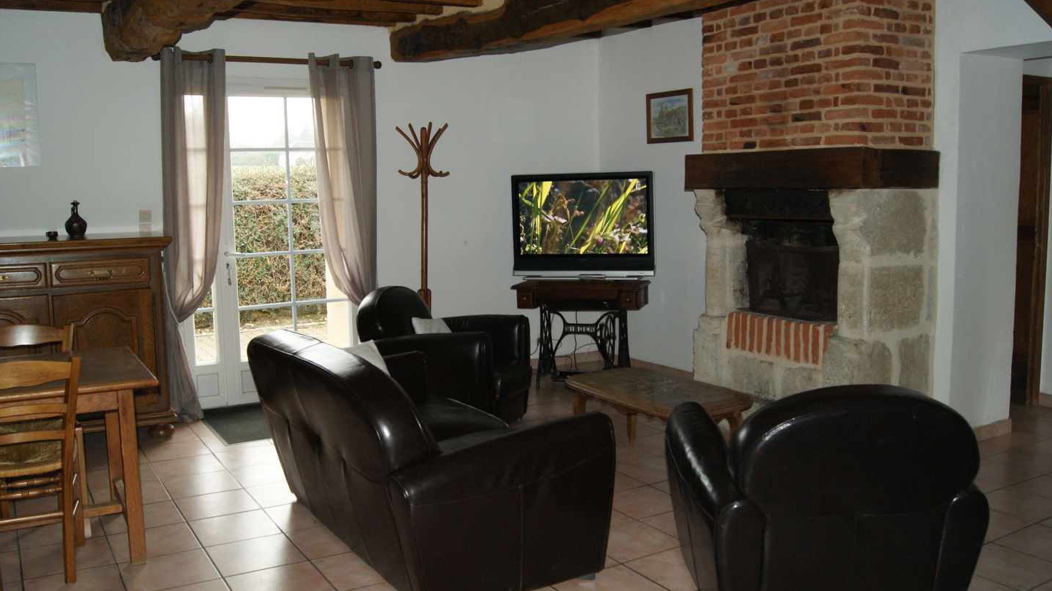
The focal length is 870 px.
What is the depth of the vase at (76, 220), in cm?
531.4
